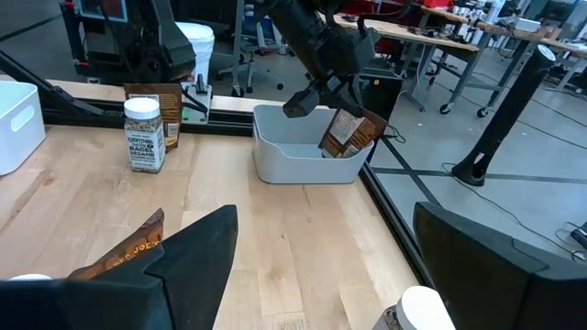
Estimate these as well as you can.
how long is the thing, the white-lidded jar 11.1 centimetres
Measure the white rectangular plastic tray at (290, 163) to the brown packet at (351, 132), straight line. 12.6 centimetres
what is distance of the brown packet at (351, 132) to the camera 51.1 centimetres
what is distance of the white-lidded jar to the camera 40.9 centimetres
